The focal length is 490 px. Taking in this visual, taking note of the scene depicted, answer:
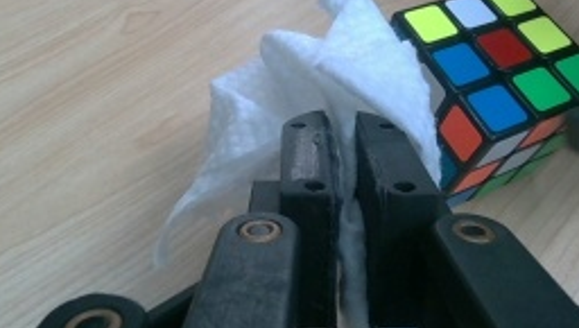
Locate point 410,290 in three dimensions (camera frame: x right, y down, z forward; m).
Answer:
(0.019, 0.020, 0.080)

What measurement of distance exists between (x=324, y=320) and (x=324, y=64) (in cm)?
5.3

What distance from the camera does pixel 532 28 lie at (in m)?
0.165

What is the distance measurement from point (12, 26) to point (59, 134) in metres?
0.066

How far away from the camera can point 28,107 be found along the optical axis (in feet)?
0.647

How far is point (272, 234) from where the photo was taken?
71 millimetres

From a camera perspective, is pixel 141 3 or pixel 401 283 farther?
pixel 141 3

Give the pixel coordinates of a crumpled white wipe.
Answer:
[310, 80]

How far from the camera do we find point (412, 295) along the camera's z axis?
0.080 m

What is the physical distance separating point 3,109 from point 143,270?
0.091m

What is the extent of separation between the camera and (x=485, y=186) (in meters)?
0.182

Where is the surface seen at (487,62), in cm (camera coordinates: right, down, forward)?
(6.4, -3.3, 15.5)

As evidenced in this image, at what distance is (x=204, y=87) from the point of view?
21.0 centimetres

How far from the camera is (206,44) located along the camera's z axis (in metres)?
0.223

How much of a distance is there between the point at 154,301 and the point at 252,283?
0.376 feet

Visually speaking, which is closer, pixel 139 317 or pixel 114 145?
pixel 139 317

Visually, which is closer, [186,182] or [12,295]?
[12,295]

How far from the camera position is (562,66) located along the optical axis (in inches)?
6.19
